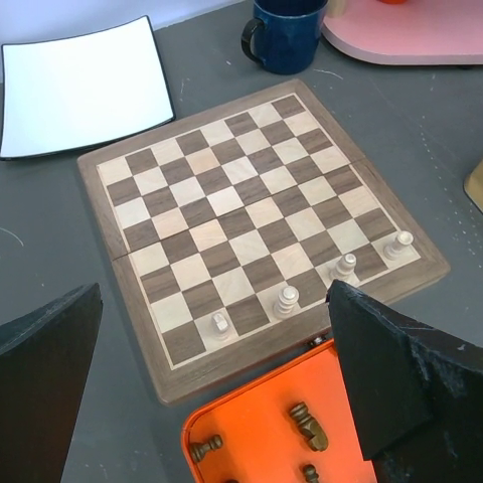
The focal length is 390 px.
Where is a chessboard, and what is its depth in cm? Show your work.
Position in the image: (230, 205)
Endpoints: (118, 283), (374, 167)
Span in the image = √((374 - 118)² + (283 - 167)²) = 281 px
Actual span ≈ 28.9 cm
Distance = focal length · actual span / span in the image = 390 · 28.9 / 281 = 40.1 cm
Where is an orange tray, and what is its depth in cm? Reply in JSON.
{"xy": [264, 450], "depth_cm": 32.0}
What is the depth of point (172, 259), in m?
0.38
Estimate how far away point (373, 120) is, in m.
0.48
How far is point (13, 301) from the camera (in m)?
0.40
